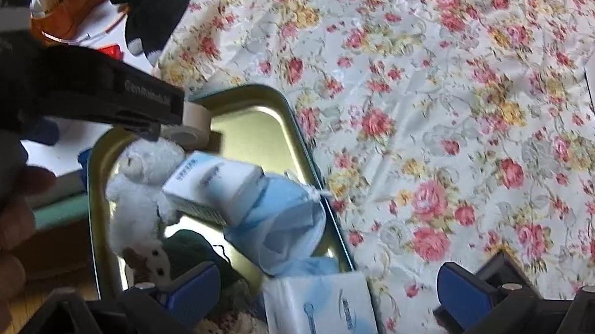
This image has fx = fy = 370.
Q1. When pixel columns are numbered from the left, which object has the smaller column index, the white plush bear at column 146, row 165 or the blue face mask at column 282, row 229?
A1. the white plush bear

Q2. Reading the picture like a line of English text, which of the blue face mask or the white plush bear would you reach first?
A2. the white plush bear

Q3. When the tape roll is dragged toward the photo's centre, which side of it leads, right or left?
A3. right

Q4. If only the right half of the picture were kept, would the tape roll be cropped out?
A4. yes

